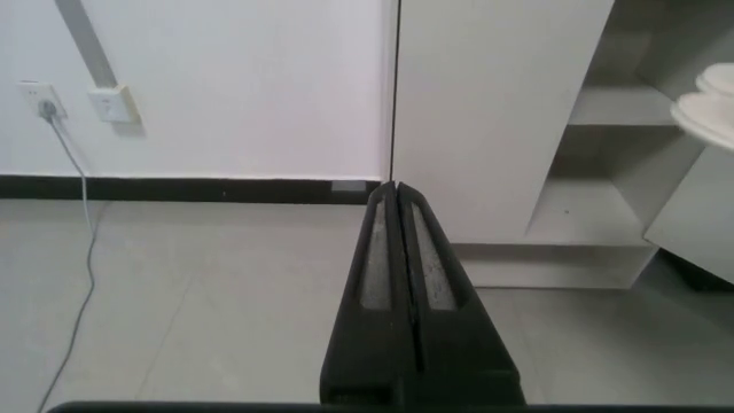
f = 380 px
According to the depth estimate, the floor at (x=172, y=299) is 763 millimeters from the camera.
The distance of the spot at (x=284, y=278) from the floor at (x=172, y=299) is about 228 millimeters.
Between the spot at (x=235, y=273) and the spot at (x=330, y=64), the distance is 481 millimeters.
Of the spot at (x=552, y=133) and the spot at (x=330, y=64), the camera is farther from the spot at (x=330, y=64).
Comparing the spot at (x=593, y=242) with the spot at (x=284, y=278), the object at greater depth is the spot at (x=284, y=278).
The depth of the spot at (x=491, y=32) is 457 millimeters.
